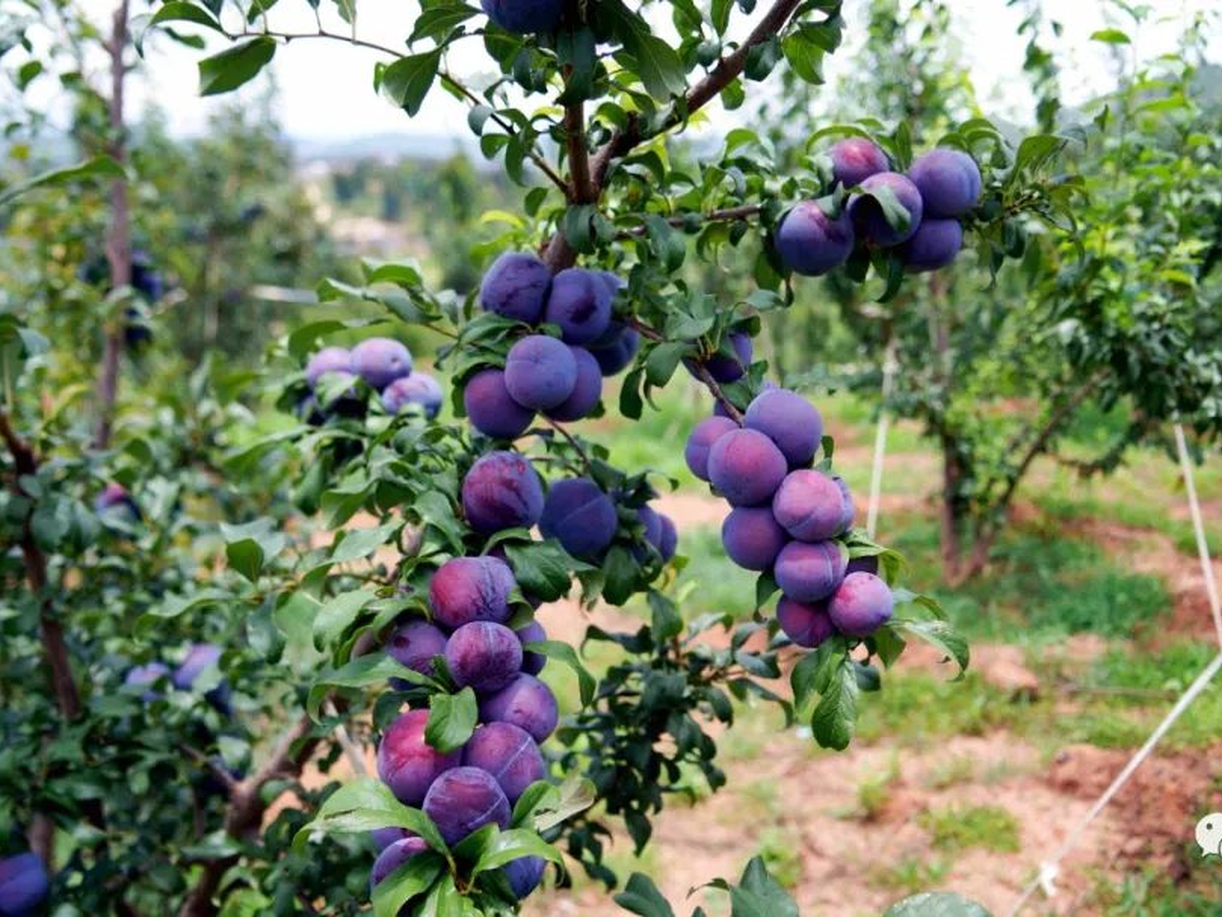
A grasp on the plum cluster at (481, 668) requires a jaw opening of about 0.10 m.
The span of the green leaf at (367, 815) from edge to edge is 0.03 m.
